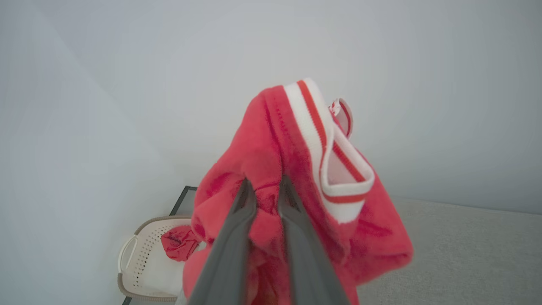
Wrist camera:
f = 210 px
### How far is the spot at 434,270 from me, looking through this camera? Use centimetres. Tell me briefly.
Around 29.5 centimetres.

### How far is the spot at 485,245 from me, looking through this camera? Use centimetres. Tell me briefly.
Around 30.7 centimetres.

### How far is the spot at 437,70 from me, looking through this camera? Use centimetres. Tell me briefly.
Around 31.5 centimetres.

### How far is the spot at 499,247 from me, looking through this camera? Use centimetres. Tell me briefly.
Around 30.2 centimetres.

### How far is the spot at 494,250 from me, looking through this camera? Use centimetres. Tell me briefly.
Around 29.9 centimetres.

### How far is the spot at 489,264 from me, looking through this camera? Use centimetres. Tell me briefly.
Around 28.8 centimetres.

